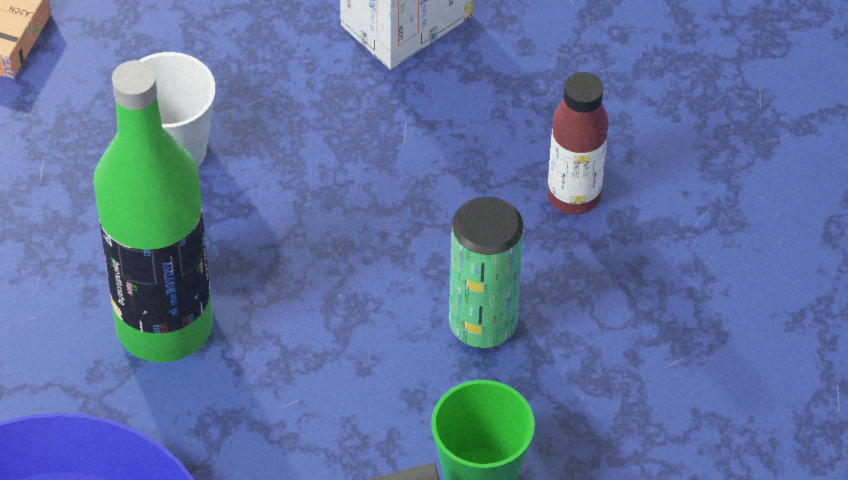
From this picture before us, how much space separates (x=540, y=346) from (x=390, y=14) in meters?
0.309

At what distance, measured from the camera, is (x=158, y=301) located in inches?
78.84

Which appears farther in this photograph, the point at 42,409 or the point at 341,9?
the point at 341,9

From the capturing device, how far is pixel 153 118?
187.0 centimetres

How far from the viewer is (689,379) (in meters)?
2.065

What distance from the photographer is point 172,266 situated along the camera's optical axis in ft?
6.470

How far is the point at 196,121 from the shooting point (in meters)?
2.114

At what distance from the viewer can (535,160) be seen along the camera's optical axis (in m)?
2.188

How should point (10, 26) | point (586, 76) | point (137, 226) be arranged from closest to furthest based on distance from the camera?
point (137, 226), point (586, 76), point (10, 26)

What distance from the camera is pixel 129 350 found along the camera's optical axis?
2073mm

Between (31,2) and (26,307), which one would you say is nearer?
(26,307)

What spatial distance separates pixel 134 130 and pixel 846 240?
0.610m

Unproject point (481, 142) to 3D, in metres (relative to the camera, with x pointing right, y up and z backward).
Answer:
(0.047, 0.080, -2.199)

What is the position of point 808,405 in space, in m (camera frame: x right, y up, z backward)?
(0.294, -0.127, -2.053)

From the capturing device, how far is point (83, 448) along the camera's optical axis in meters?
1.998

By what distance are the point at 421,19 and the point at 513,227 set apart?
0.304m

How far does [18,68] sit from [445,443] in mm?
523
